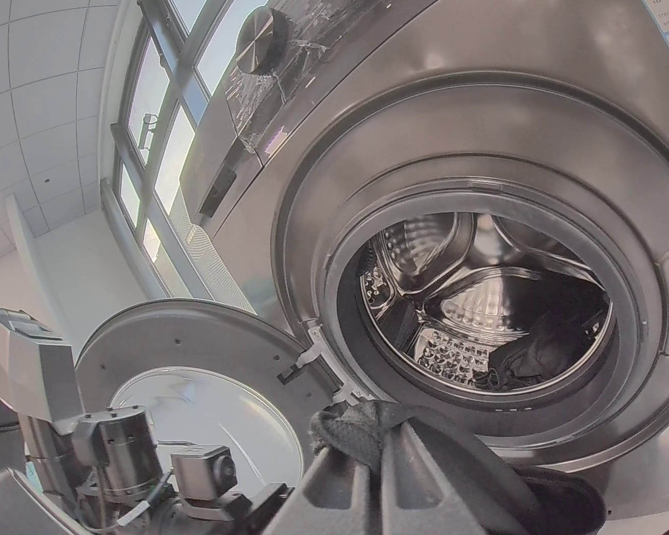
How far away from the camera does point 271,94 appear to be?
199 mm

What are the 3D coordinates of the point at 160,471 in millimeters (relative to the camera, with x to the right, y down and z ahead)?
(-135, 150, 148)

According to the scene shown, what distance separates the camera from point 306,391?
332mm

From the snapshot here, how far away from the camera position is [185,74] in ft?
4.41

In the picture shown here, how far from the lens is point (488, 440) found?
0.26 meters

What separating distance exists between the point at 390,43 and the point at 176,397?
1.392 ft

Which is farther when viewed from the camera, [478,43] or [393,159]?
[393,159]

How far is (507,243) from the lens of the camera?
40.0 centimetres

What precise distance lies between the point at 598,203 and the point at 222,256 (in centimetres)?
44.5

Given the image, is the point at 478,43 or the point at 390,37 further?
the point at 390,37

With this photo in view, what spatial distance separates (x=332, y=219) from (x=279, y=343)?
179 millimetres

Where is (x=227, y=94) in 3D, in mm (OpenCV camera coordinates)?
(-117, -181, 240)

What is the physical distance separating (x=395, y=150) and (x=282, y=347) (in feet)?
0.87

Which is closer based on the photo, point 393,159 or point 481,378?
point 393,159

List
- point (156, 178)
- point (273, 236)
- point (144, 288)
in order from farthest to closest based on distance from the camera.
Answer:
point (144, 288) > point (156, 178) > point (273, 236)

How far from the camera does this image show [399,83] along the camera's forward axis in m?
0.14

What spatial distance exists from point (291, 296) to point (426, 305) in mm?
367

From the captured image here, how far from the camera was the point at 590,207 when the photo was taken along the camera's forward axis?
0.377 feet

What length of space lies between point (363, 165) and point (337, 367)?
10.85 inches

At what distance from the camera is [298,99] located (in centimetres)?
19.2

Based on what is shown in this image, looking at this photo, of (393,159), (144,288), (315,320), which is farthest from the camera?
(144,288)

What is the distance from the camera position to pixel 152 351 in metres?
0.30

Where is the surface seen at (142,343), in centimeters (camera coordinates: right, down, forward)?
(-25.2, 9.7, 30.0)
